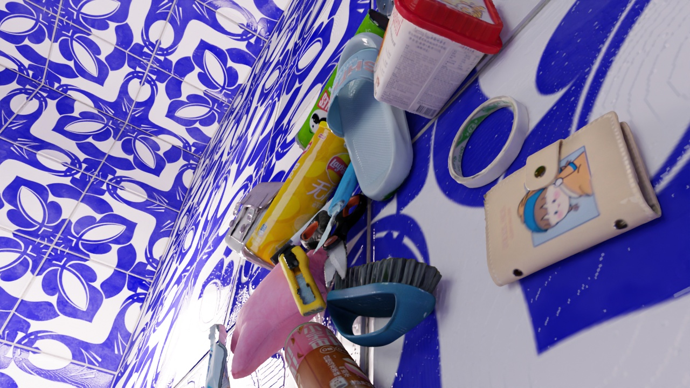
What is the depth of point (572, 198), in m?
0.319
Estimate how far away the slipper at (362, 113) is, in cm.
61.6
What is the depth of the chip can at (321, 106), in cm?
75.2
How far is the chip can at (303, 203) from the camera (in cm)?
71.4
